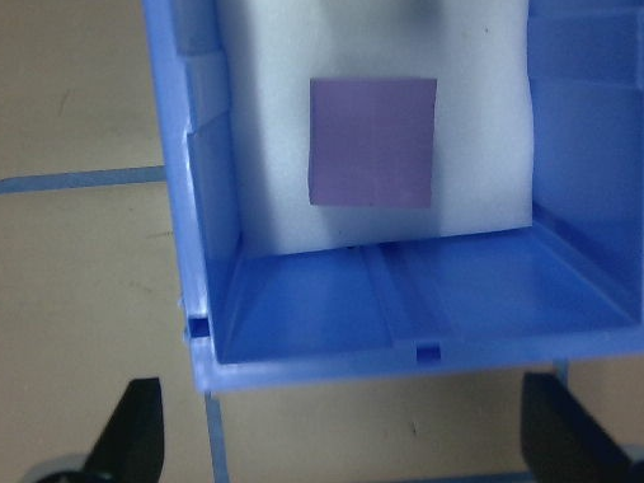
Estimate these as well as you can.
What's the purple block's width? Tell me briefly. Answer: Somewhere near 0.06 meters.
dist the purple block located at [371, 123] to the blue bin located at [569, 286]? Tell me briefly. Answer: Best guess: 0.12 meters.
